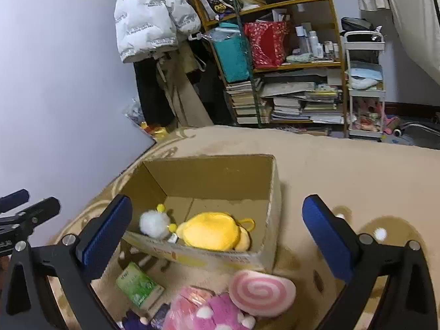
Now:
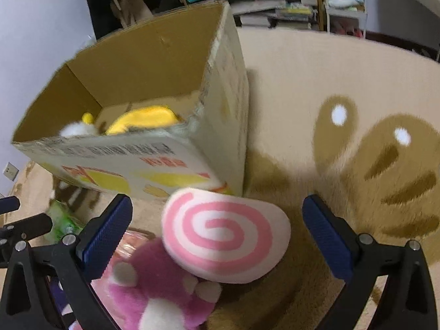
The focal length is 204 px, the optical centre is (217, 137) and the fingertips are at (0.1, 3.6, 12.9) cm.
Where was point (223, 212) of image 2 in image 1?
[263, 282]
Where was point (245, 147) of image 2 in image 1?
[276, 243]
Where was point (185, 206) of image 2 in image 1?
[244, 279]
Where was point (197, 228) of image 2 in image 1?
[250, 289]
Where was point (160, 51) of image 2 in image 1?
[224, 175]
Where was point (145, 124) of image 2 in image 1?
[215, 229]
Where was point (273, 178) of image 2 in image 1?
[291, 263]
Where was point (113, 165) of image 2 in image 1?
[195, 255]
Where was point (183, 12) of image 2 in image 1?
[244, 156]
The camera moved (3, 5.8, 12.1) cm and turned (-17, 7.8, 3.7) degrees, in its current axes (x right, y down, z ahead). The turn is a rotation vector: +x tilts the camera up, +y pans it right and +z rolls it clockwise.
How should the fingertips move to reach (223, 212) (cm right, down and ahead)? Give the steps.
Same point in image 1: (263, 282)
Lens distortion: too large to triangulate
Estimated depth ~ 11.2 cm
Right of the camera ~ 0.4 cm
Down from the camera ~ 4.3 cm
From the fingertips = (right, down, depth) - fingertips = (0.4, 4.3, 11.2) - (0.1, 3.6, 12.9) = (0.3, 0.7, -1.7) cm
Is that point where the fingertips would close? yes
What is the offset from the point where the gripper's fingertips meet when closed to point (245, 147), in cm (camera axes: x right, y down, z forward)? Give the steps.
Same point in image 1: (276, 243)
Lens distortion: too large to triangulate
Estimated depth ~ 18.4 cm
Right of the camera = (x - centre x) * depth / focal length = (245 - 217) * 18.4 / 204 = 2.5 cm
Down from the camera = (y - centre y) * depth / focal length = (147 - 137) * 18.4 / 204 = 0.9 cm
From the fingertips = (right, down, depth) - fingertips = (2.5, 0.9, 18.4) - (0.1, 3.6, 12.9) = (2.4, -2.7, 5.5) cm
Is that point where the fingertips would close? no
